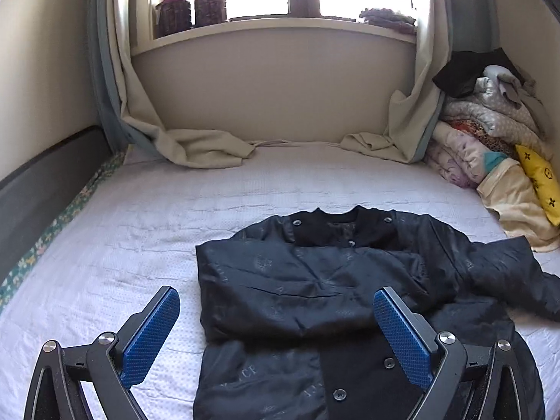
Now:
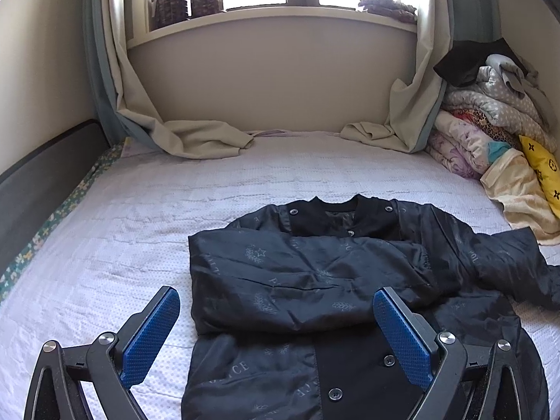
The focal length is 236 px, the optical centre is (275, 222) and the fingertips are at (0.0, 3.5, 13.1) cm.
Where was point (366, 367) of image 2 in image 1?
[368, 370]
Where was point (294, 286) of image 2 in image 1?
[299, 294]
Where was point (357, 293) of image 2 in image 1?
[359, 300]
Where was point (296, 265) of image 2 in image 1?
[301, 274]
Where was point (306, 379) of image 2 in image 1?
[312, 381]
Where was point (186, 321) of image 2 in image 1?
[195, 327]
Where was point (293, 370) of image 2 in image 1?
[299, 372]
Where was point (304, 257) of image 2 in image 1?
[308, 266]
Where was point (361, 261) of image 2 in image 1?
[362, 270]
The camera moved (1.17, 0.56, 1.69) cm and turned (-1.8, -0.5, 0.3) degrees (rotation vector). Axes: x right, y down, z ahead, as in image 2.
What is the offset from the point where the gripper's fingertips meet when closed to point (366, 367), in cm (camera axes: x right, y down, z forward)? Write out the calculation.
Same point in image 1: (368, 370)
Lens distortion: too large to triangulate
Estimated depth: about 21.4 cm
Right of the camera: about 10.2 cm
Down from the camera: about 16.3 cm
Offset = (right, down, depth) - fingertips = (10.2, 16.3, 21.4) - (0.0, 3.5, 13.1) = (10.2, 12.8, 8.3) cm
Would closing now pinch that exact spot? no
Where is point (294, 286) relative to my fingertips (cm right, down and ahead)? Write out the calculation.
Same point in image 1: (299, 294)
Lens distortion: small
Corrected for the turn = (299, 294) rotated by (1.8, 0.5, -0.3) degrees = (301, 286)
Shift in x = 301 - 294 = 7 px, too small to triangulate
Estimated depth: about 29.4 cm
Right of the camera: about 2.5 cm
Down from the camera: about 8.2 cm
Offset = (right, down, depth) - fingertips = (2.5, 8.2, 29.4) - (0.0, 3.5, 13.1) = (2.5, 4.7, 16.3) cm
Would closing now pinch that exact spot? no
